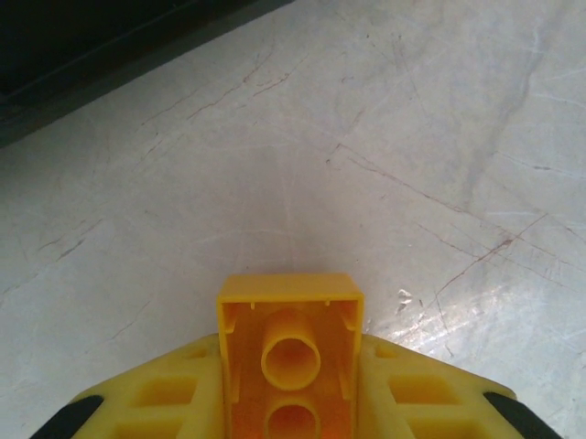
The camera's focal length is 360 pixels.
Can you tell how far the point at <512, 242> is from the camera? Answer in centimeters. 11 cm.
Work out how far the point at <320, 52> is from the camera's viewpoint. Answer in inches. Approximately 4 in.
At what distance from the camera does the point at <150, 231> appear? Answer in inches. 4 in from the camera.
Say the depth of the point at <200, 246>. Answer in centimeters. Roughly 10 cm.
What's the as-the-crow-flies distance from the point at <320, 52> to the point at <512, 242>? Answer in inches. Around 3 in, point to point.
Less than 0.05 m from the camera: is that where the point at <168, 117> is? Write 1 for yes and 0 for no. 0
